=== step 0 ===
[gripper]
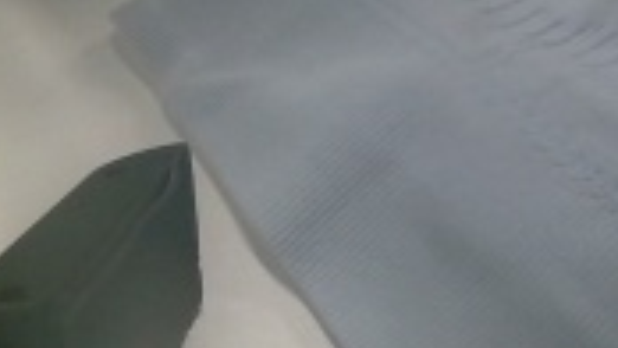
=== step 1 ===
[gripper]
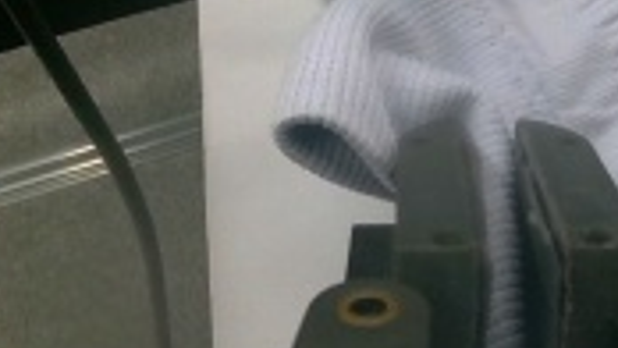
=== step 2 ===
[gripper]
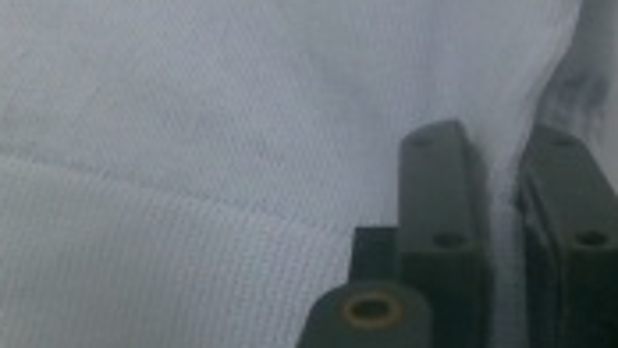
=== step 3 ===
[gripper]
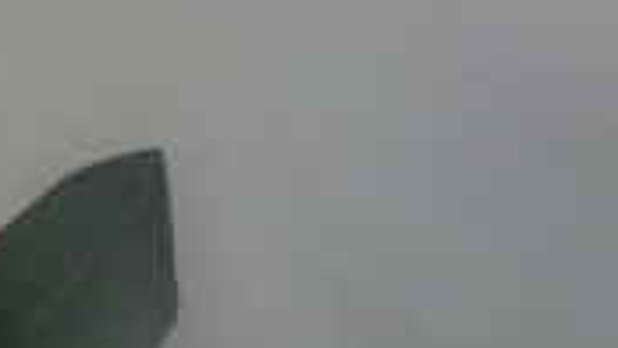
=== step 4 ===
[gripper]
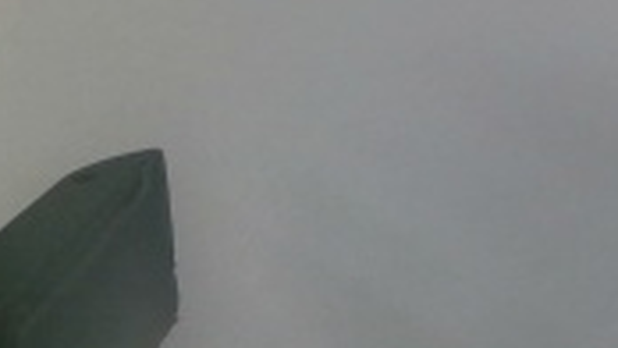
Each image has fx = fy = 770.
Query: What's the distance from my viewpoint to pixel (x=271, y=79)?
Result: 200 mm
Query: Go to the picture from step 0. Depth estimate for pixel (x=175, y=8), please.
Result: 222 mm
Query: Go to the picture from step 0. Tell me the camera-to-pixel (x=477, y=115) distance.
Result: 176 mm
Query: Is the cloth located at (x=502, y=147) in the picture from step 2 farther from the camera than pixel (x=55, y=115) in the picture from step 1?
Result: no
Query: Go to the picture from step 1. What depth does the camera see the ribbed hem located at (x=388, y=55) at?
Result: 129 mm
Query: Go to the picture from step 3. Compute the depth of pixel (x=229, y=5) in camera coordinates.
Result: 224 mm
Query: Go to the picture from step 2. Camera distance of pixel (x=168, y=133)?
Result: 131 mm
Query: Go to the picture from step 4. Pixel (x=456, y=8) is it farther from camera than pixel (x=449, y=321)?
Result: yes
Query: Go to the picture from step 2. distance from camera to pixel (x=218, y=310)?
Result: 111 mm
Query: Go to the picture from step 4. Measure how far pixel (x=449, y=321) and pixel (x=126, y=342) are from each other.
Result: 81 mm
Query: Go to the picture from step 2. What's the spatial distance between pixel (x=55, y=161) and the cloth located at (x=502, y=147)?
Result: 69 mm
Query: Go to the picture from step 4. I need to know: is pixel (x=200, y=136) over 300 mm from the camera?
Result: no
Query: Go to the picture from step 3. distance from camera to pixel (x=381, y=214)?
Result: 173 mm
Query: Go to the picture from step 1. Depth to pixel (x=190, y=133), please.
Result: 1496 mm
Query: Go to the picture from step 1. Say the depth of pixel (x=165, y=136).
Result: 1512 mm
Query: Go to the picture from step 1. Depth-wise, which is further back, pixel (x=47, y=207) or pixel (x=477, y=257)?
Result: pixel (x=47, y=207)
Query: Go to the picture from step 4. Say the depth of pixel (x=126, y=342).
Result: 88 mm
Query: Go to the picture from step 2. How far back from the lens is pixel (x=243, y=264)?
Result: 115 mm
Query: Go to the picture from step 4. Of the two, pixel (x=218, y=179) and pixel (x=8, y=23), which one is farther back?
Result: pixel (x=8, y=23)
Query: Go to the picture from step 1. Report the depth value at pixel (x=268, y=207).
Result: 244 mm
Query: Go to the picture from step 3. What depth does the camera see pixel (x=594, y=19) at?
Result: 200 mm
